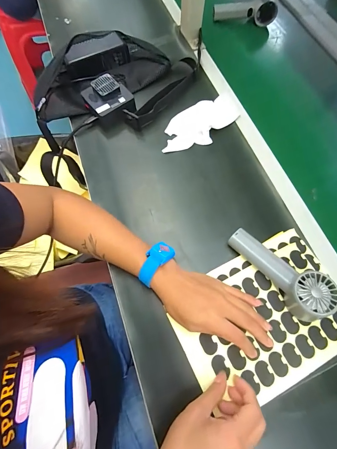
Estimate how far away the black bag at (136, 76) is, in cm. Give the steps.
Endpoints: (34, 104), (200, 53)
Actual size ≈ 34.5 cm
Size in pixels = √((200 − 34)² + (104 − 53)²) = 174 px
Focal length ≈ 250 px
Depth = focal length × actual size ÷ size in pixels = 250 × 34.5 ÷ 174 = 49.6 cm
